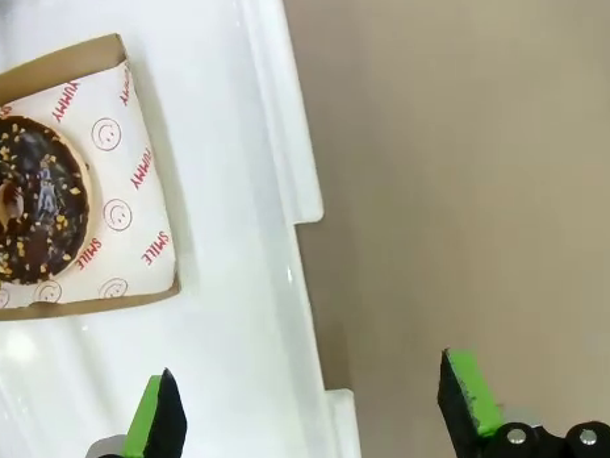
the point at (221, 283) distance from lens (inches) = 10.1
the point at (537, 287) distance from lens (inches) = 10.4
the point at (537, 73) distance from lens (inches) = 9.1
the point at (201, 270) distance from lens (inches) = 10.1
